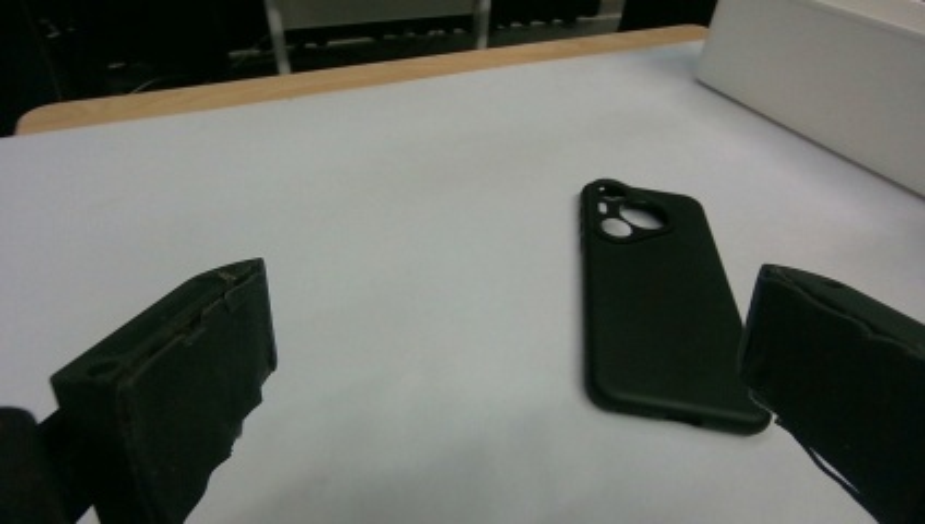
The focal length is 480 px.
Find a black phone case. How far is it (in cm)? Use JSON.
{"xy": [664, 322], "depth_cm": 22.7}
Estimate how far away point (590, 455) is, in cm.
18.6
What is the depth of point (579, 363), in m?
0.218
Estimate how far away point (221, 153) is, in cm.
32.2
